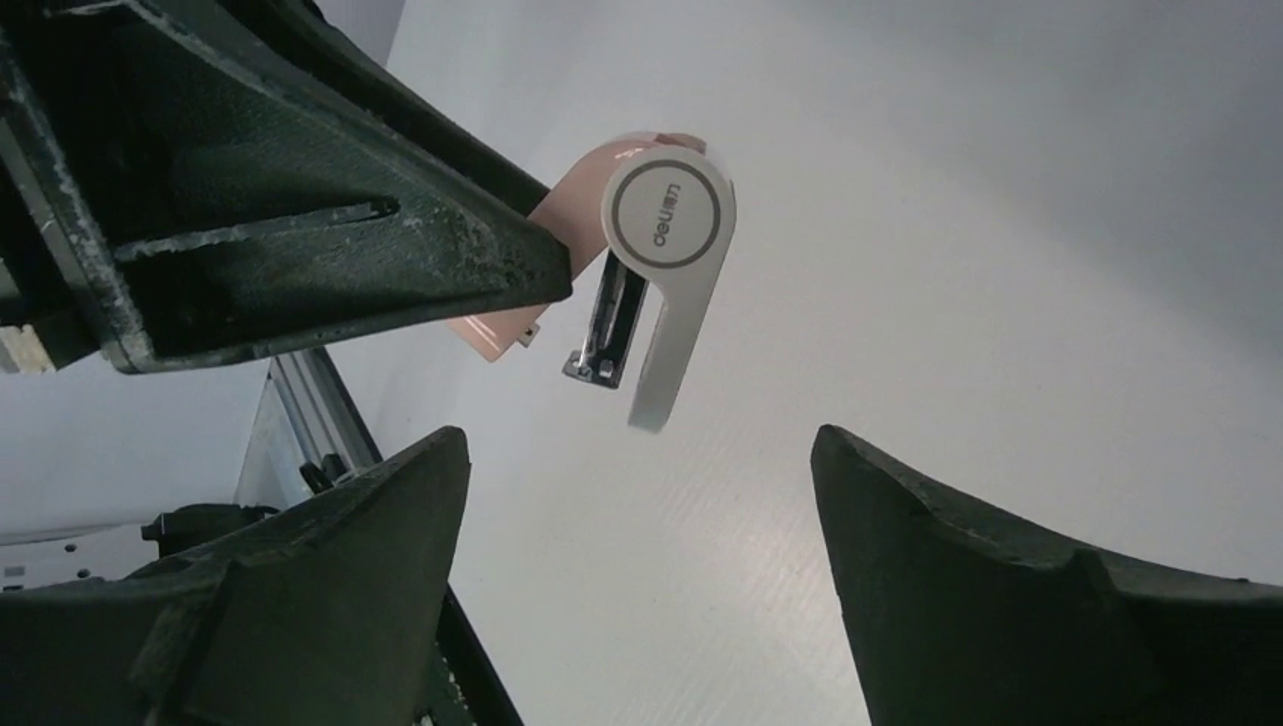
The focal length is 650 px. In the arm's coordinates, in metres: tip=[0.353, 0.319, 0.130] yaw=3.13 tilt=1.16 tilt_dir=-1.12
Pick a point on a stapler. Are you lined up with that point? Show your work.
Stapler: pixel (639, 204)
Going straight down, the gripper lands at: (882, 427)
Offset right in the image ≈ 0.023 m (measured in the arm's xy plane; from this camera angle, the point appears left of the landing spot)
Offset up in the image ≈ 0.044 m
Image right, in the arm's axes = (cos(yaw), sin(yaw)) = (cos(3.13), sin(3.13)) = (-1.000, 0.012)
Image up, in the arm's axes = (-sin(yaw), cos(yaw)) = (-0.012, -1.000)
Move = offset right × image right + offset up × image up = 0.023 × (-1.000, 0.012) + 0.044 × (-0.012, -1.000) = (-0.024, -0.044) m
Goal = tip + move = (0.353, 0.319) + (-0.024, -0.044) = (0.329, 0.275) m
Distance to move = √((-0.024)² + (-0.044)²) = 0.050 m
Lined up (within 0.02 m)? 0.050 ≥ 0.02, so no
